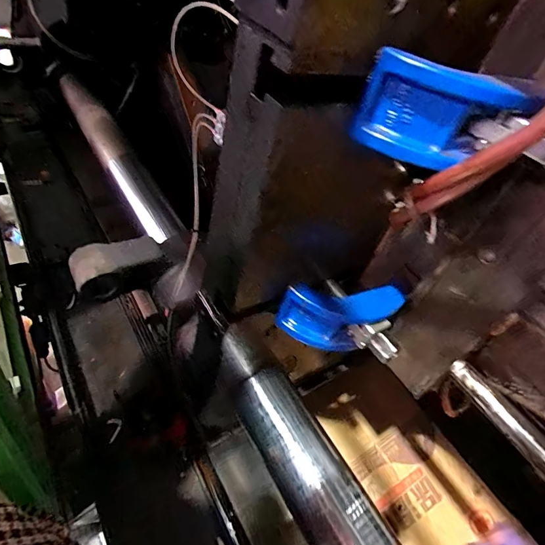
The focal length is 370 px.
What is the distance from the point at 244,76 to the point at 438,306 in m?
0.38

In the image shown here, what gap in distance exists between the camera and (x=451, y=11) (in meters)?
0.30

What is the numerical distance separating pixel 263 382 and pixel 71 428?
1.287ft

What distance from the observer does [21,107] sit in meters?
1.40

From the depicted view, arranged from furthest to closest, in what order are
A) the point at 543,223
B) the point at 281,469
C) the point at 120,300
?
1. the point at 120,300
2. the point at 281,469
3. the point at 543,223

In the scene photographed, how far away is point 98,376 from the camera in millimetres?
839

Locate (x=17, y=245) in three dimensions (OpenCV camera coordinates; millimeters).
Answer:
(-1411, -148, 2037)

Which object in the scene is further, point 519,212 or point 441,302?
point 441,302

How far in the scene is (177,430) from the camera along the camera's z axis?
78.1 centimetres

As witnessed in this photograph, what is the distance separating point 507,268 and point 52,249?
3.449 ft

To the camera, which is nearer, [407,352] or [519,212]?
[519,212]

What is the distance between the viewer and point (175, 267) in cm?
72.3

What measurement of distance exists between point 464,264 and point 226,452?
2.000 ft

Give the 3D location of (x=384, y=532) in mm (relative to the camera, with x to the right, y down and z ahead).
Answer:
(156, 361, 533)

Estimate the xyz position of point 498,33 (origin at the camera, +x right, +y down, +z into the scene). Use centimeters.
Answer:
(22.1, -23.4, 35.5)

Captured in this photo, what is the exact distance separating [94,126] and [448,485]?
153.5 centimetres

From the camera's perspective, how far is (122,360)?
866mm

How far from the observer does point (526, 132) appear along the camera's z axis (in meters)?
0.23

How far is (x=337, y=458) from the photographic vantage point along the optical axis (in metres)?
0.59

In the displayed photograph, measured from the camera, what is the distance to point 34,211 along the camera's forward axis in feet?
4.15

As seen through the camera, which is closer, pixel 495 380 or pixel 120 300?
pixel 495 380

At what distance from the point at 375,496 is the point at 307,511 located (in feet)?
2.19

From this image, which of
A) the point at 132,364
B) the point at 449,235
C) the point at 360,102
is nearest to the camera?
the point at 360,102
